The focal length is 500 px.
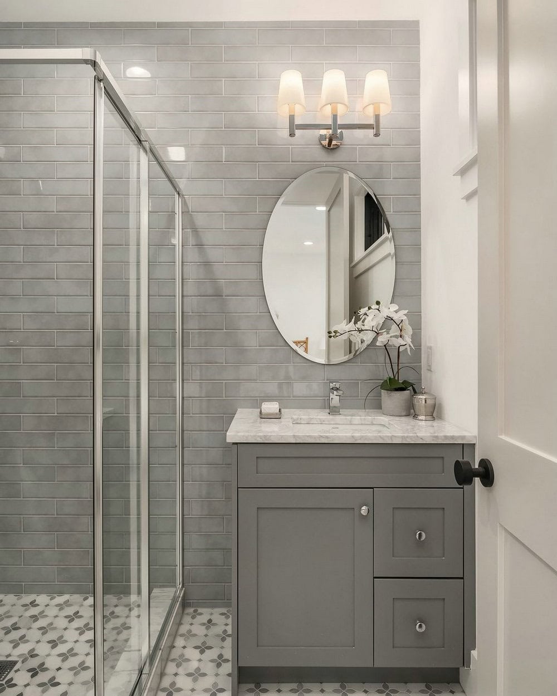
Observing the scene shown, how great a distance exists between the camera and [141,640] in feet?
5.35

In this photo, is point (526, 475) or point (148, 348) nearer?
point (526, 475)

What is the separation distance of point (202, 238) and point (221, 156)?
398 millimetres

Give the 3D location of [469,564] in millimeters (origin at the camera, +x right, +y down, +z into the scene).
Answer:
(670, 762, 1756)

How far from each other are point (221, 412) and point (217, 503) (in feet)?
1.40

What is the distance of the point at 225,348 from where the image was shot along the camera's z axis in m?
2.38

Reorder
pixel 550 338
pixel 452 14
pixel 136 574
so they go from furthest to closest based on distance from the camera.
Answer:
1. pixel 452 14
2. pixel 136 574
3. pixel 550 338

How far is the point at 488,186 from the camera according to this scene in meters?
0.99

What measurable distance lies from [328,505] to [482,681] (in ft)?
2.57

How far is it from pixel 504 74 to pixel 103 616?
4.99ft

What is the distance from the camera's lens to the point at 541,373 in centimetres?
80

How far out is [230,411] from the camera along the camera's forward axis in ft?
7.79

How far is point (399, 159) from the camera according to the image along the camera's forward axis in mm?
2379

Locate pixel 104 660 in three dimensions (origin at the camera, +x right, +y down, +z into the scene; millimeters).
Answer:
(-454, 815, 1303)

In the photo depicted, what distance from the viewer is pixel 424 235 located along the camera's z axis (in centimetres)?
233

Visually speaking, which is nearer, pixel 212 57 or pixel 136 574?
pixel 136 574

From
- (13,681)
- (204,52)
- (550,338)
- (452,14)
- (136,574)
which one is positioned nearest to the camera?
(550,338)

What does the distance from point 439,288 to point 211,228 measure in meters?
1.08

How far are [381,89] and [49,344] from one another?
1.78 m

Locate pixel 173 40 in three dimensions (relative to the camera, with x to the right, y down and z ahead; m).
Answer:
(-0.50, -1.46, 2.38)

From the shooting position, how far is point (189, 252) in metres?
2.37

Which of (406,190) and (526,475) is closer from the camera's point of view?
(526,475)

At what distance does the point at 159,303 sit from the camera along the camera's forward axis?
1910mm
